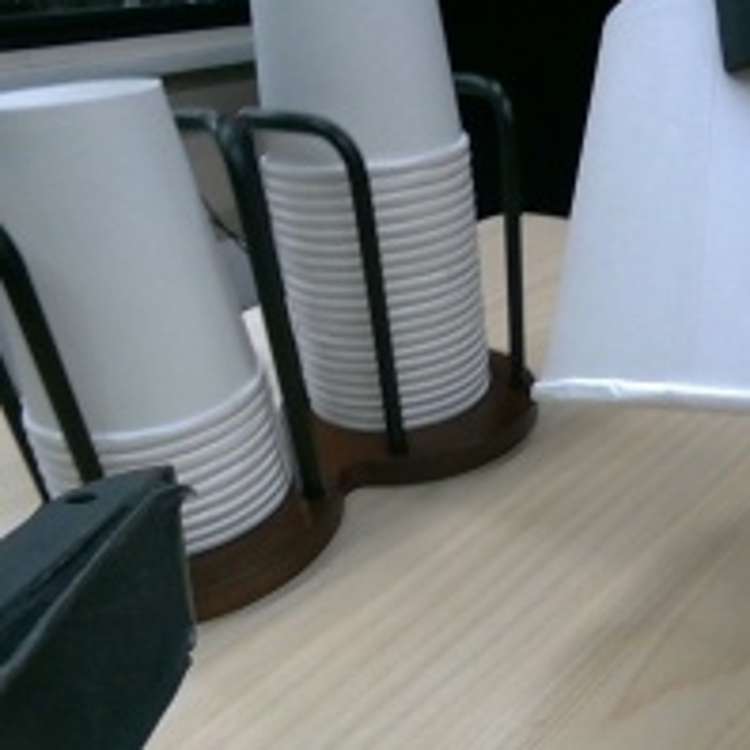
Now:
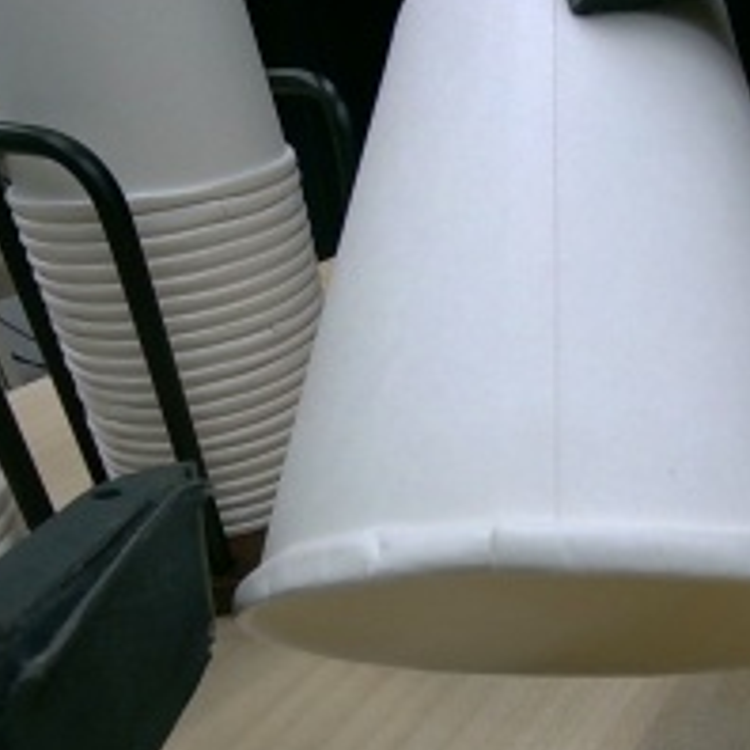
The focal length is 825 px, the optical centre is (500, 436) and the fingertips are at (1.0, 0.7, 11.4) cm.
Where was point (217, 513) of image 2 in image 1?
[399, 410]
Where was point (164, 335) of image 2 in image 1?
[380, 269]
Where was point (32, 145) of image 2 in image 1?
[302, 127]
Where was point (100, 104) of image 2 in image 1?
[343, 95]
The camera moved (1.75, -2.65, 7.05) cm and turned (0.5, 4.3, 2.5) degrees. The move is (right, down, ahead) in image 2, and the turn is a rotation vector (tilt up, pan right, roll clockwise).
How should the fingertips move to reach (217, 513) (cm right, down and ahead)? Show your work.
Match in image 1: (399, 410)
Lens distortion: small
With the camera's turn undone = (399, 410) rotated by (-0.5, -4.3, -2.5) degrees = (335, 423)
Parallax in x = 335 - 217 = 118 px
Pixels from centre = 335 - 500 = -165 px
Depth = (focal length · move right - pixels from centre · move ahead) / parallax = (825 · 1.75 - (-165) · 7.05) / 118 = (1443.75 - (-1163.25)) / 118 = 2607 / 118 = 22.1 cm
Right of the camera = (x - centre x) · depth / focal length = (217 - 500) · 22.1 / 825 = -7.6 cm
Down from the camera = (y - centre y) · depth / focal length = (513 - 436) · 22.1 / 825 = 2.1 cm
From the fingertips = (right, down, depth) - fingertips = (-7.6, 2.1, 22.1) - (1.0, 0.7, 11.4) = (-8.6, 1.4, 10.7) cm
Is that point where the fingertips would close? no
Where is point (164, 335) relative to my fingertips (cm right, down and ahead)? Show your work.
Match in image 1: (380, 269)
Lens distortion: small
With the camera's turn undone = (380, 269) rotated by (-0.5, -4.3, -2.5) degrees = (309, 281)
Parallax in x = 309 - 164 = 145 px
Pixels from centre = 309 - 500 = -191 px
Depth = (focal length · move right - pixels from centre · move ahead) / parallax = (825 · 1.75 - (-191) · 7.05) / 145 = (1443.75 - (-1346.55)) / 145 = 2790.3 / 145 = 19.2 cm
Right of the camera = (x - centre x) · depth / focal length = (164 - 500) · 19.2 / 825 = -7.8 cm
Down from the camera = (y - centre y) · depth / focal length = (335 - 436) · 19.2 / 825 = -2.4 cm
From the fingertips = (right, down, depth) - fingertips = (-7.8, -2.4, 19.2) - (1.0, 0.7, 11.4) = (-8.8, -3.1, 7.8) cm
Is that point where the fingertips would close? no
